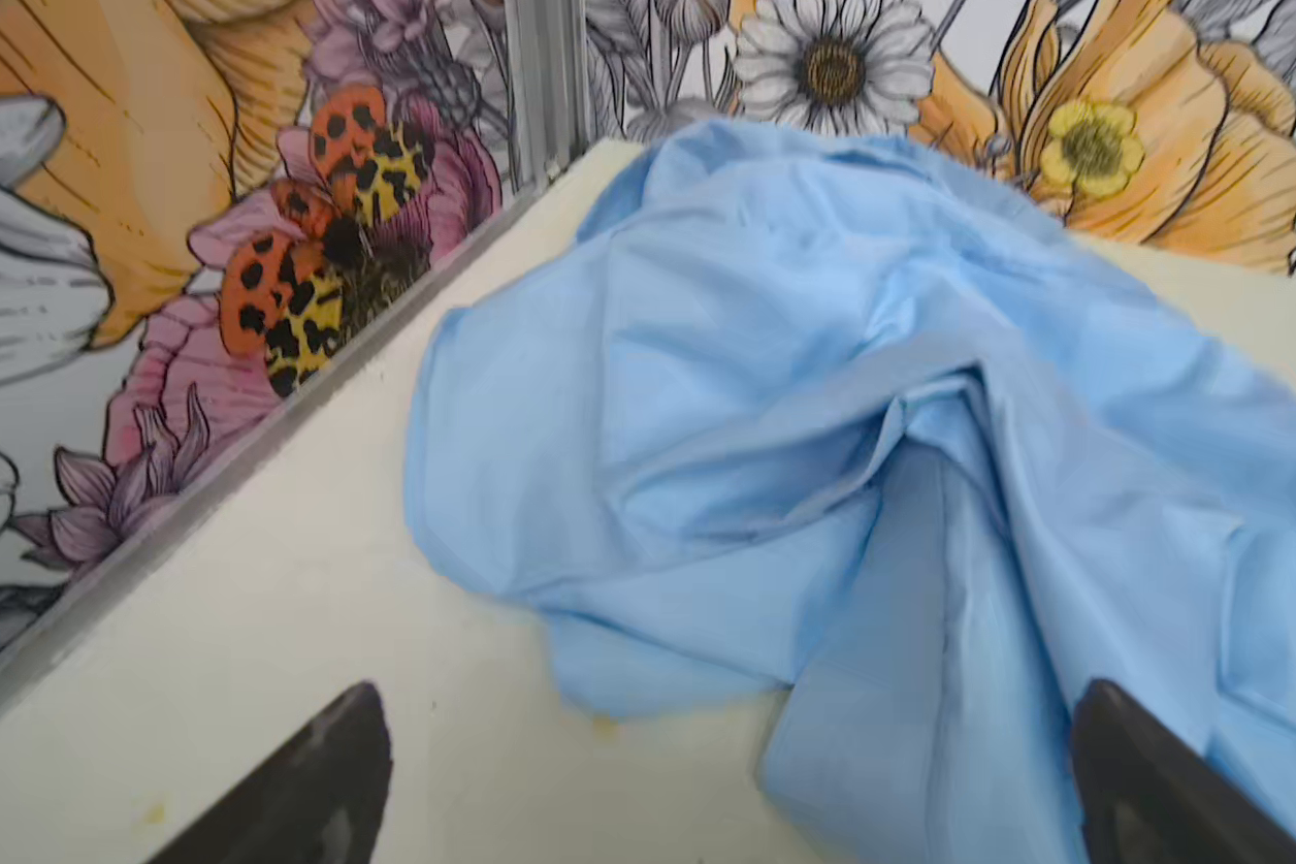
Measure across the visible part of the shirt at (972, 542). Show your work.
Real span ≈ 19.7 cm
Edge pixels: (793, 822), (1140, 283)
Apparent span = √((1140 − 793)² + (822 − 283)²) = 641 px
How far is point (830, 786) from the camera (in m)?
0.17
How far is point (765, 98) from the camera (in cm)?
47.6
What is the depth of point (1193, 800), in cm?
7.2
